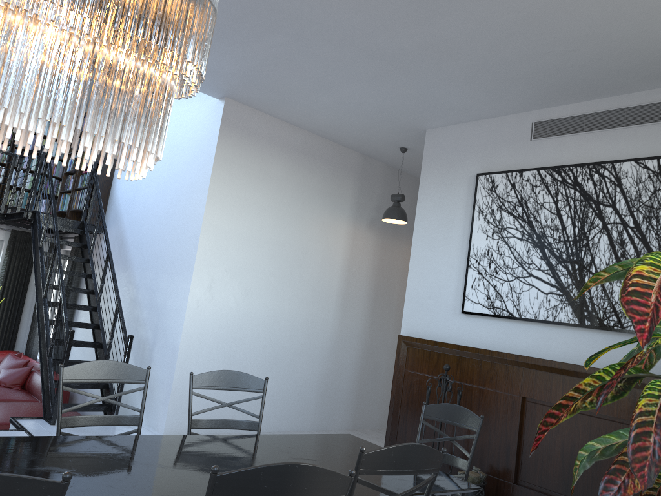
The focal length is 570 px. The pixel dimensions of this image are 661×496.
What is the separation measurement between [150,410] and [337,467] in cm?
372

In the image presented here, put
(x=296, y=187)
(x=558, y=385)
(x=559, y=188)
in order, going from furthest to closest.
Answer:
1. (x=296, y=187)
2. (x=559, y=188)
3. (x=558, y=385)

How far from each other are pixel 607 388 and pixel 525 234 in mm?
2247

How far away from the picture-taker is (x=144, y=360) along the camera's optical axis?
5867 millimetres

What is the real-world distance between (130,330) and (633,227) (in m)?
5.00

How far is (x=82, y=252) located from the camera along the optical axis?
7.04m

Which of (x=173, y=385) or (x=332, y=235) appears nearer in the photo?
(x=173, y=385)

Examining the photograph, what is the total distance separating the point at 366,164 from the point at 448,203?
6.21ft

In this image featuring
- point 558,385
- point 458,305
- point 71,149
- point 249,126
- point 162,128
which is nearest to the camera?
point 162,128

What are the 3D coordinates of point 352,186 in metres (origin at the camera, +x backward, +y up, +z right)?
(-6.95, 0.47, 0.27)

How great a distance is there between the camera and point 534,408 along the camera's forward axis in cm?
443

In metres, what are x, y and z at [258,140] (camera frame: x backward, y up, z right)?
(-6.04, 0.89, -0.76)

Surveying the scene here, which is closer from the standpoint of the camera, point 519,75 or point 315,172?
point 519,75

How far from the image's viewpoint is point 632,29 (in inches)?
139

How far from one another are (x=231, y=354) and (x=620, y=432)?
12.4ft

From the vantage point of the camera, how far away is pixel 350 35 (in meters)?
4.14

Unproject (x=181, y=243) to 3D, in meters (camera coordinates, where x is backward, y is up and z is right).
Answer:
(-5.80, -0.19, -1.51)

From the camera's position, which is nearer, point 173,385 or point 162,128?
point 162,128

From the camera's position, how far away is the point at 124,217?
23.1ft

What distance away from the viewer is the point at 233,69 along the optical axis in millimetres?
5062

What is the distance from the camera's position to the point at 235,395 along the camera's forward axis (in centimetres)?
581

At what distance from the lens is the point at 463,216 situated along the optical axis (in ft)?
17.3

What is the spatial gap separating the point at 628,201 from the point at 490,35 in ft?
5.26
